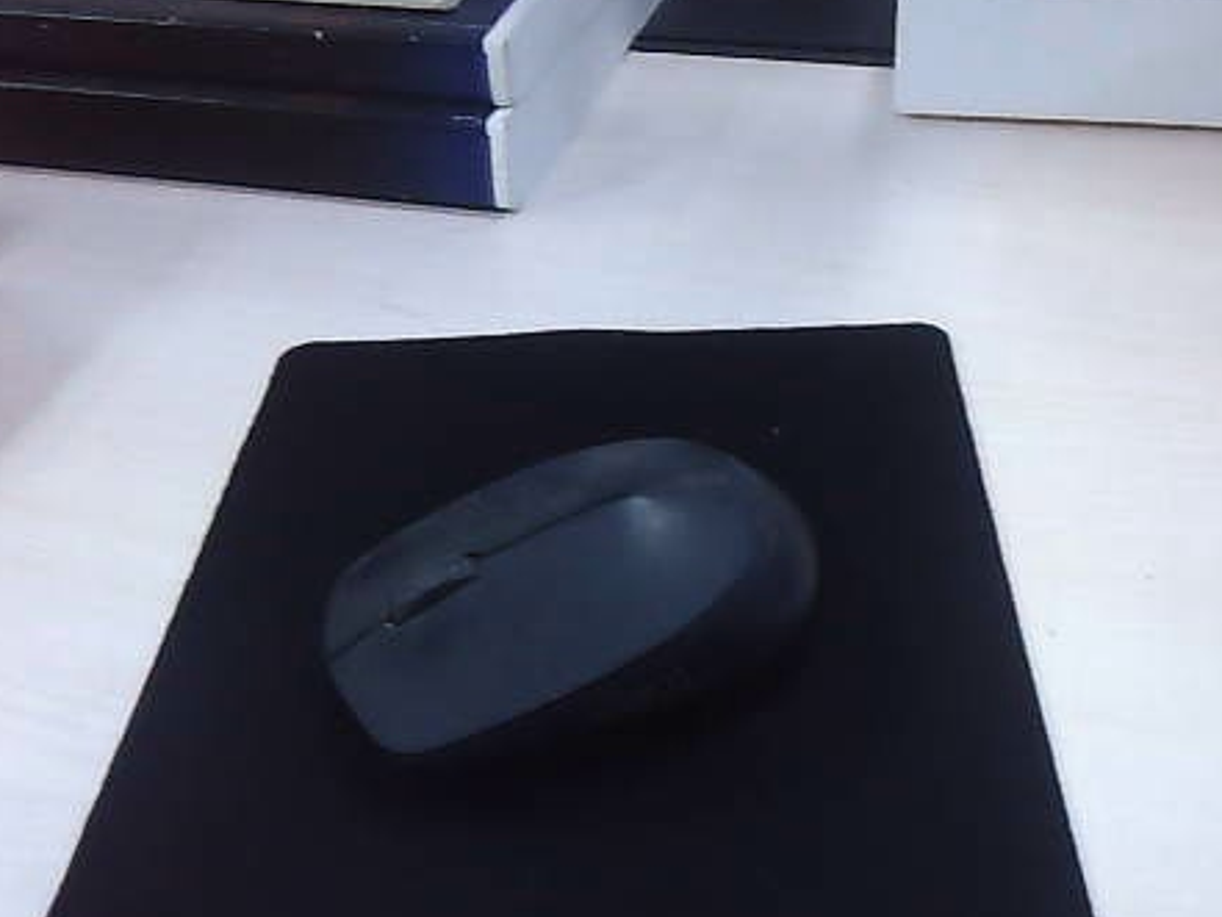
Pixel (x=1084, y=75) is 2.0 centimetres above the tabletop.
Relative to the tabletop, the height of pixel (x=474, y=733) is 1.7 centimetres.
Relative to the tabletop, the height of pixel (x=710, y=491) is 3.5 centimetres.
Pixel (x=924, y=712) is 0.0 centimetres above the tabletop.
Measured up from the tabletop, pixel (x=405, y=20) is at 4.9 centimetres.
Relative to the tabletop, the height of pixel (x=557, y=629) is 2.8 centimetres.
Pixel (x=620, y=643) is 2.6 centimetres above the tabletop.
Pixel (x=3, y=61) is 3.2 centimetres above the tabletop.
